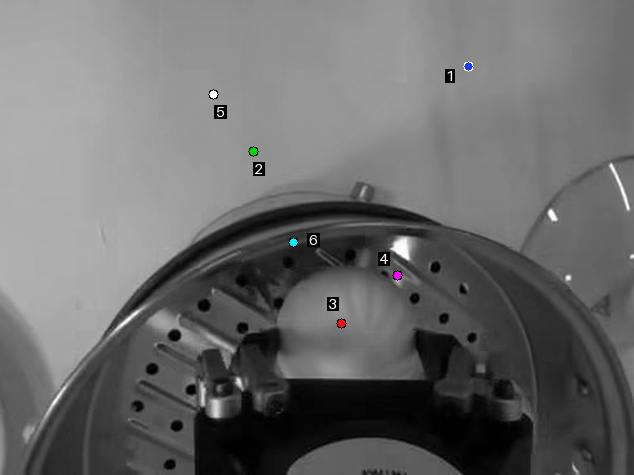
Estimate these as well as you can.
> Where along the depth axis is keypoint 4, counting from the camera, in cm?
25.3 centimeters
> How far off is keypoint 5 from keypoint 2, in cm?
5.7 centimeters
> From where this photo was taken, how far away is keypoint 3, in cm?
22.6 centimeters
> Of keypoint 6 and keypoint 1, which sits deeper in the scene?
keypoint 1
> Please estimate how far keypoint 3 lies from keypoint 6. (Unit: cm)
7.2 centimeters
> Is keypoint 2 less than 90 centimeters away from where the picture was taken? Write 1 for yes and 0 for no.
1
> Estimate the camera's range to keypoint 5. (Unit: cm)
35.9 centimeters
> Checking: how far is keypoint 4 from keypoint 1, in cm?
25.1 centimeters
